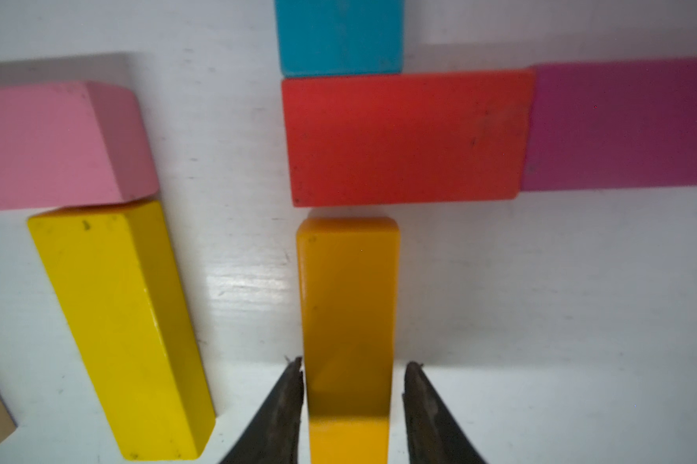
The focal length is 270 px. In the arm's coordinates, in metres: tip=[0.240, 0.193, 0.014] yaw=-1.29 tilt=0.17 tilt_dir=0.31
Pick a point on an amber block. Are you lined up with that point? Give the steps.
Amber block: at (348, 303)
Spot straight below the gripper: (346, 378)
Offset right in the image ~ 0.000 m
Offset up in the image ~ 0.033 m
Image right, in the arm's axes = (cos(yaw), sin(yaw)) = (cos(-1.29), sin(-1.29)) = (0.277, -0.961)
Image up, in the arm's axes = (-sin(yaw), cos(yaw)) = (0.961, 0.277)
Move = offset right * image right + offset up * image up = 0.000 * (0.277, -0.961) + 0.033 * (0.961, 0.277) = (0.032, 0.009) m
Target = tip + move = (0.240, 0.193) + (0.032, 0.009) = (0.272, 0.202) m
Length of the move = sqrt(0.032**2 + 0.009**2) = 0.033 m
Lined up (within 0.02 m)? 0.033 >= 0.02, so no
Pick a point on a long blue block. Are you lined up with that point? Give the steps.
Long blue block: at (339, 32)
Spot straight below the gripper: (346, 378)
Offset right in the image ~ -0.003 m
Offset up in the image ~ 0.098 m
Image right, in the arm's axes = (cos(yaw), sin(yaw)) = (cos(-1.29), sin(-1.29)) = (0.277, -0.961)
Image up, in the arm's axes = (-sin(yaw), cos(yaw)) = (0.961, 0.277)
Move = offset right * image right + offset up * image up = -0.003 * (0.277, -0.961) + 0.098 * (0.961, 0.277) = (0.093, 0.030) m
Target = tip + move = (0.240, 0.193) + (0.093, 0.030) = (0.333, 0.223) m
Length of the move = sqrt(0.093**2 + 0.030**2) = 0.098 m
Lined up (within 0.02 m)? 0.098 >= 0.02, so no
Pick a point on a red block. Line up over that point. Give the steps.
Red block: at (406, 138)
Spot straight below the gripper: (346, 378)
Offset right in the image ~ 0.014 m
Offset up in the image ~ 0.076 m
Image right, in the arm's axes = (cos(yaw), sin(yaw)) = (cos(-1.29), sin(-1.29)) = (0.277, -0.961)
Image up, in the arm's axes = (-sin(yaw), cos(yaw)) = (0.961, 0.277)
Move = offset right * image right + offset up * image up = 0.014 * (0.277, -0.961) + 0.076 * (0.961, 0.277) = (0.077, 0.008) m
Target = tip + move = (0.240, 0.193) + (0.077, 0.008) = (0.317, 0.201) m
Length of the move = sqrt(0.077**2 + 0.008**2) = 0.077 m
Lined up to begin with (within 0.02 m)? 0.077 >= 0.02, so no
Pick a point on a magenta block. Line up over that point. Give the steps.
Magenta block: at (627, 122)
Spot straight below the gripper: (346, 378)
Offset right in the image ~ 0.067 m
Offset up in the image ~ 0.081 m
Image right, in the arm's axes = (cos(yaw), sin(yaw)) = (cos(-1.29), sin(-1.29)) = (0.277, -0.961)
Image up, in the arm's axes = (-sin(yaw), cos(yaw)) = (0.961, 0.277)
Move = offset right * image right + offset up * image up = 0.067 * (0.277, -0.961) + 0.081 * (0.961, 0.277) = (0.096, -0.042) m
Target = tip + move = (0.240, 0.193) + (0.096, -0.042) = (0.336, 0.151) m
Length of the move = sqrt(0.096**2 + (-0.042)**2) = 0.105 m
Lined up to begin with (within 0.02 m)? 0.105 >= 0.02, so no
